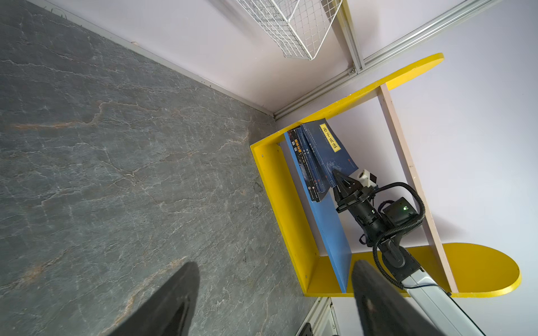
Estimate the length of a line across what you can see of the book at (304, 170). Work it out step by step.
True size ≈ 20.6 cm
Endpoints: (290, 131), (316, 201)
Size in the image = √((316 − 290)² + (201 − 131)²) = 75 px
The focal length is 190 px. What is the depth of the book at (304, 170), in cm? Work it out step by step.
Depth = focal length × true size / size in the image = 190 × 20.6 / 75 = 52.2 cm
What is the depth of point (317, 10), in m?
0.470
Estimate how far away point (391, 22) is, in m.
0.559
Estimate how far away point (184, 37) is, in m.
0.436
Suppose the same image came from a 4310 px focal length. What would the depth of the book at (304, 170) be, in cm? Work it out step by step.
Depth = focal length × true size / size in the image = 4310 × 20.6 / 75 = 1183.8 cm
